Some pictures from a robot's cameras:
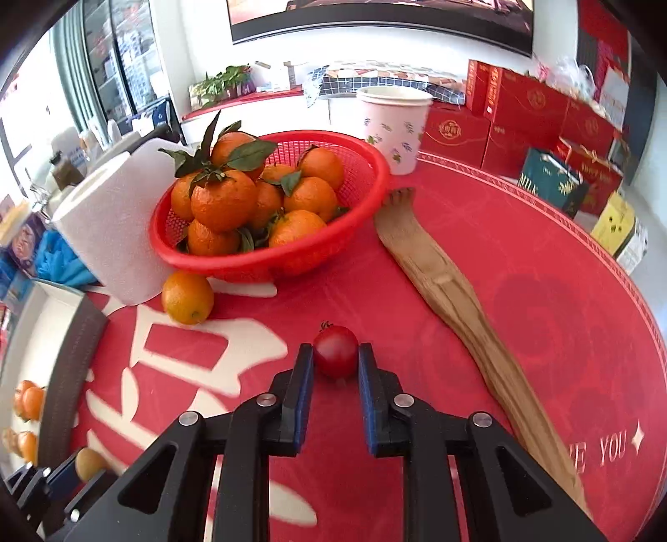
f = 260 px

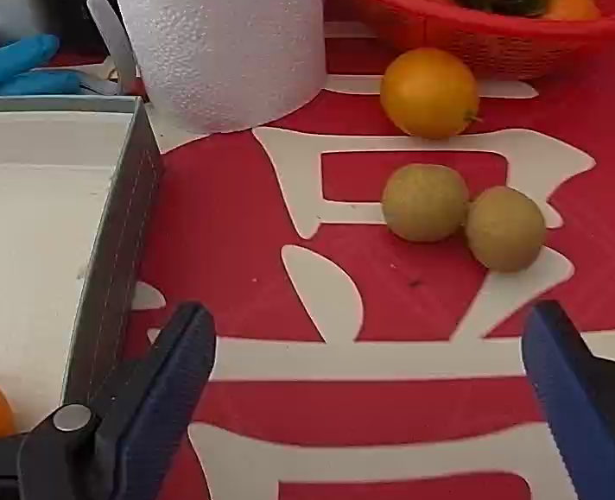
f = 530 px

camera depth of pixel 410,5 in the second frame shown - 16.1 centimetres
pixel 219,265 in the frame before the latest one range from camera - 10.9 centimetres
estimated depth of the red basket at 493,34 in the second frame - 15.8 centimetres
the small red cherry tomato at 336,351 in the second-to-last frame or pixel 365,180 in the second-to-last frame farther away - pixel 365,180 in the second-to-last frame
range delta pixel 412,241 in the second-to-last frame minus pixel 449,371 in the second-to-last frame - 4.6 centimetres
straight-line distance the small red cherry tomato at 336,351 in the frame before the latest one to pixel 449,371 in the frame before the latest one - 6.2 centimetres
